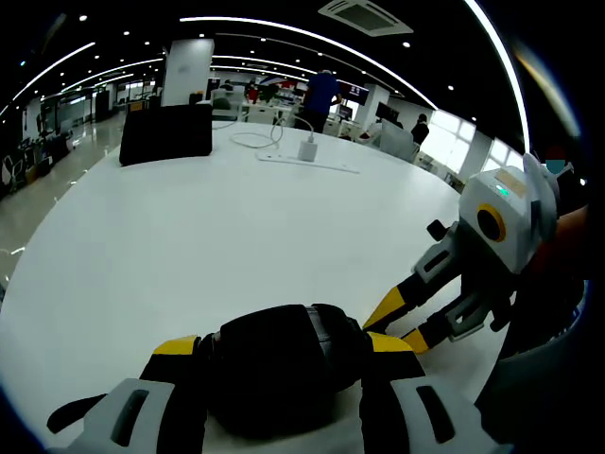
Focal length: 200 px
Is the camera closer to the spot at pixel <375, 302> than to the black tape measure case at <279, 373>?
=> no
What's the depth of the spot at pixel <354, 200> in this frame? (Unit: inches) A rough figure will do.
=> about 15 inches
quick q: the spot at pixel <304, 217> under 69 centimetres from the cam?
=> yes
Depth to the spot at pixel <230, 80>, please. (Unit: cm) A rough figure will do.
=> about 430 centimetres
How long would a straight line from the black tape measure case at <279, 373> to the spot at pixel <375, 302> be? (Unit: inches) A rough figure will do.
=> about 7 inches
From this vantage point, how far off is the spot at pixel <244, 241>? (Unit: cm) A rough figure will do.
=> about 22 centimetres
